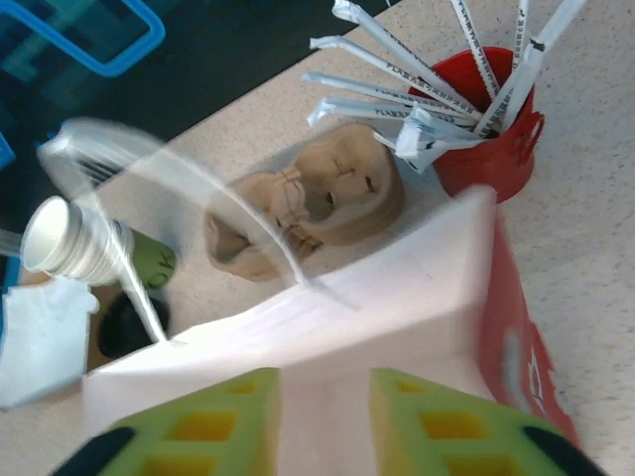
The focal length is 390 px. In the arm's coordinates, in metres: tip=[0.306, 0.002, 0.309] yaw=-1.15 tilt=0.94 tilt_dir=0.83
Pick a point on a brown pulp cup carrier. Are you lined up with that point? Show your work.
Brown pulp cup carrier: pixel (340, 193)
Spot straight below the gripper: (488, 391)
Gap right in the picture ≈ -0.110 m
Gap up in the picture ≈ 0.197 m
Picture right, in the arm's axes = (cos(yaw), sin(yaw)) = (cos(-1.15), sin(-1.15)) = (0.408, -0.913)
Picture up, in the arm's axes = (-sin(yaw), cos(yaw)) = (0.913, 0.408)
Move = gap right * picture right + gap up * picture up = -0.110 * (0.408, -0.913) + 0.197 * (0.913, 0.408) = (0.135, 0.181) m
Goal = tip + move = (0.306, 0.002) + (0.135, 0.181) = (0.441, 0.183) m
Distance to move = sqrt(0.135^2 + 0.181^2) = 0.226 m
Lined up (within 0.02 m)? 0.226 >= 0.02, so no
